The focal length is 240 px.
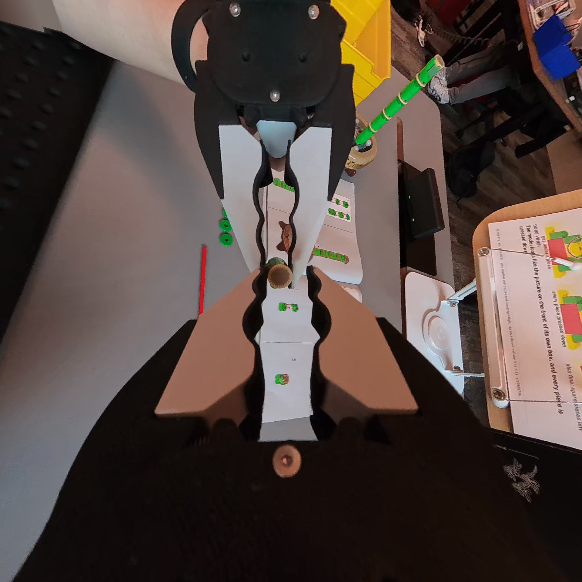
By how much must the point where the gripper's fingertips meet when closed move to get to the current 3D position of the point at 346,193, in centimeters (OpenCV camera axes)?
(10.1, -16.3, 28.7)

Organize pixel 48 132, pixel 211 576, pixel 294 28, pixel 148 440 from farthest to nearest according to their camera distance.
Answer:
pixel 48 132 → pixel 294 28 → pixel 148 440 → pixel 211 576

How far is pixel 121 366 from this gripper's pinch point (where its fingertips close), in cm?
20.7

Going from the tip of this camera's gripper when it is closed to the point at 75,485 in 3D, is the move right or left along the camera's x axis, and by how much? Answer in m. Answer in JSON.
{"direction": "left", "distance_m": 0.042}

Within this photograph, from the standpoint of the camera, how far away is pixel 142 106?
300 mm

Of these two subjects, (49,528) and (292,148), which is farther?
(292,148)

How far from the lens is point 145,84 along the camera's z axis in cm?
30.7

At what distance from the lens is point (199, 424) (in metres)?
0.062

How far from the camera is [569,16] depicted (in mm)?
1471

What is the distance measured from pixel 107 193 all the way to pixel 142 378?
27.9cm

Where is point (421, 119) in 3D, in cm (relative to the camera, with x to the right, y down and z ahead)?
(33.6, -44.3, 62.9)

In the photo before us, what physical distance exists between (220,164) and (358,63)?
15.44 inches

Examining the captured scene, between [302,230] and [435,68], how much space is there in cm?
30.6

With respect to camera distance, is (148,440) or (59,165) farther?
(59,165)

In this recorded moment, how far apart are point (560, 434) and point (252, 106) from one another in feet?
1.407

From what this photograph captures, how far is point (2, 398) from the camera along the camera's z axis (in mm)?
200

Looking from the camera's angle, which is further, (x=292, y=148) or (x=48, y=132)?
(x=48, y=132)

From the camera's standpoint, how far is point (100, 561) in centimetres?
3.8

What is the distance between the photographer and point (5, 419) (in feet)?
0.651

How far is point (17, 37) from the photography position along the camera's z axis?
235 millimetres

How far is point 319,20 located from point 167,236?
23.7 centimetres

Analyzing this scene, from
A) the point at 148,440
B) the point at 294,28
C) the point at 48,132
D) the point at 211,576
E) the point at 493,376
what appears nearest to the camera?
the point at 211,576

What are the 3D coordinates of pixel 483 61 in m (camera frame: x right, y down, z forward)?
(1.622, -1.927, 2.052)

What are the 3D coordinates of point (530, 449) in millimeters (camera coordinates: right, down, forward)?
(211, 139, 214)

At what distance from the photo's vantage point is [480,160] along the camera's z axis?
192.3cm

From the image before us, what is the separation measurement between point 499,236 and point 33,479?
0.577 m

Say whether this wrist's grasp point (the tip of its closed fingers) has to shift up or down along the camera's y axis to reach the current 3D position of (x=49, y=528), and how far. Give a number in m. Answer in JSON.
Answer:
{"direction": "down", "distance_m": 0.057}
